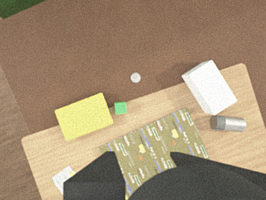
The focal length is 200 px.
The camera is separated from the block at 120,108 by 43.2 cm.
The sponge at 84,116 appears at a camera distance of 42.3 cm.
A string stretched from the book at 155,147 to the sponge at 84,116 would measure 17.4 cm.
